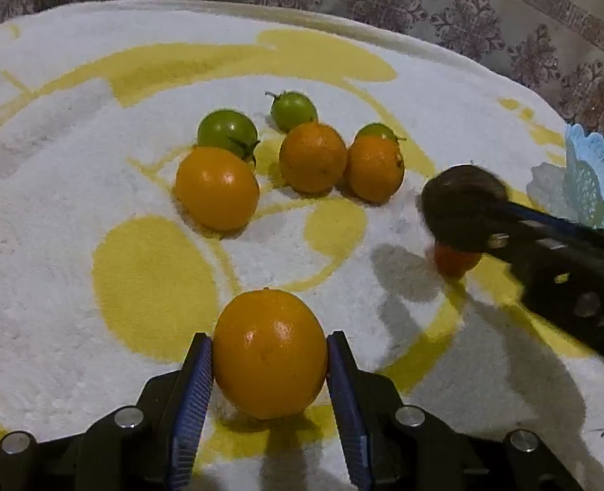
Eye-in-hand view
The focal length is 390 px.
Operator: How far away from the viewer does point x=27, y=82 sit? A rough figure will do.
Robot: 22cm
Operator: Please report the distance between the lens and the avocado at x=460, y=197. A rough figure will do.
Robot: 15cm
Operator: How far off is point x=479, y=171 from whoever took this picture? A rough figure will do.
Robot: 16cm
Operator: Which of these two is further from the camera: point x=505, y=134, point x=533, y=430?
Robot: point x=505, y=134
